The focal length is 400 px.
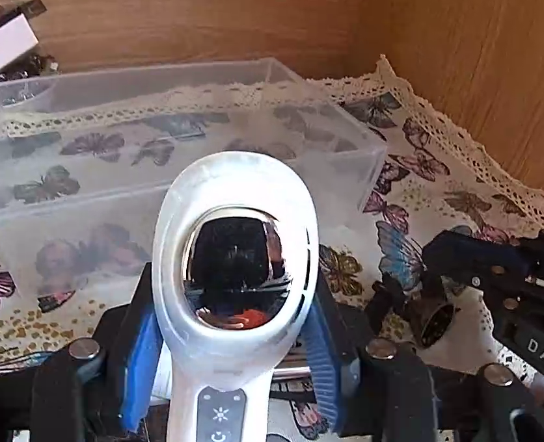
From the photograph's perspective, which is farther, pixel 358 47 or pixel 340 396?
pixel 358 47

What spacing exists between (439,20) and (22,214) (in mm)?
463

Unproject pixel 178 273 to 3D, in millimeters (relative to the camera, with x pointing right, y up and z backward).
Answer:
(-23, -13, -96)

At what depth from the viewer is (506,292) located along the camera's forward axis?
0.160 meters

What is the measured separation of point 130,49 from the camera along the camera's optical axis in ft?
1.322

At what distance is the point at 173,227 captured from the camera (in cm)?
9.8

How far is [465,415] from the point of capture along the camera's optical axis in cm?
6.7

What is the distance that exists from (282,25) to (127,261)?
1.276 ft

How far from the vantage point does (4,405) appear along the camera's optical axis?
0.062 metres

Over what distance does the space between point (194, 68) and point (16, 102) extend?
15.8 centimetres

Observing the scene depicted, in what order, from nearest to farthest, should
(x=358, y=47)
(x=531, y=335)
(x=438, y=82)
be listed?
(x=531, y=335)
(x=438, y=82)
(x=358, y=47)

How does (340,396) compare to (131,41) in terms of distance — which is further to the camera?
(131,41)

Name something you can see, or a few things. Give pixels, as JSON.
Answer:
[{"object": "clear plastic bin", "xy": [169, 143]}]

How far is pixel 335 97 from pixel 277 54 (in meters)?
0.105

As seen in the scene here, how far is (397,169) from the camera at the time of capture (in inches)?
15.18

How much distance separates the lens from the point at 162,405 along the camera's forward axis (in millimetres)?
172

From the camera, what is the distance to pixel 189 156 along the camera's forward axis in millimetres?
342

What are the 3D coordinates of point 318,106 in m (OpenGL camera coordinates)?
(0.039, 0.093, -0.316)
